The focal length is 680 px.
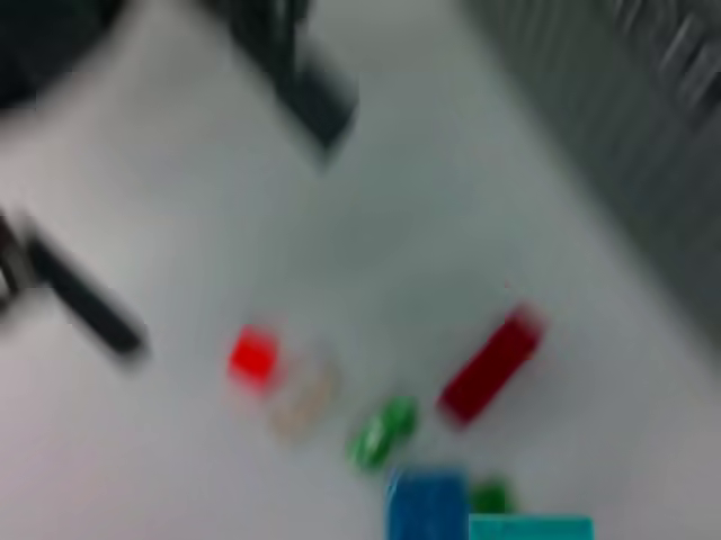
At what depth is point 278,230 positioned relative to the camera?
288 mm

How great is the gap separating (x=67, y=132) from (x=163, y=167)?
0.048 meters

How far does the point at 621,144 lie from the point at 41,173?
0.790 ft

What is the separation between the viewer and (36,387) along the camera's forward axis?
27.7 cm

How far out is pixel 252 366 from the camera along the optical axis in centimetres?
27.3

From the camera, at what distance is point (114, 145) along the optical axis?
0.990 feet

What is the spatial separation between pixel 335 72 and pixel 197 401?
0.502 feet

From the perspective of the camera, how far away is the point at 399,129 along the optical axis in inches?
11.65

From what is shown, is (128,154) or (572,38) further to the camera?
(128,154)

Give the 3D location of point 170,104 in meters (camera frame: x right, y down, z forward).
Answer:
(-0.087, -0.076, 0.305)

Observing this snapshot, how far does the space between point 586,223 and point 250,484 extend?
17.0 cm

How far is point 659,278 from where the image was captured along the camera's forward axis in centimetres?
27.5

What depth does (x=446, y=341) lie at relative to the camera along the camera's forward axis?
10.75 inches

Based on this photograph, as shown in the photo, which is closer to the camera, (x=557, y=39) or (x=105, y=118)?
(x=557, y=39)

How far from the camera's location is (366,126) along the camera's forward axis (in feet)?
0.975

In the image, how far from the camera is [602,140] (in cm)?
26.6

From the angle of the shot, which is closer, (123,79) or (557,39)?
(557,39)

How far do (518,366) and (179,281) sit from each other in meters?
0.142

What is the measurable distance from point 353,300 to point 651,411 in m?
0.123

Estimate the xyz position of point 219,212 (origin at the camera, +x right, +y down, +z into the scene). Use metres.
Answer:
(-0.063, -0.026, 0.292)

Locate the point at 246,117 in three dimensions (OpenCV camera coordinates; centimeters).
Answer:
(-5.3, -6.9, 30.1)
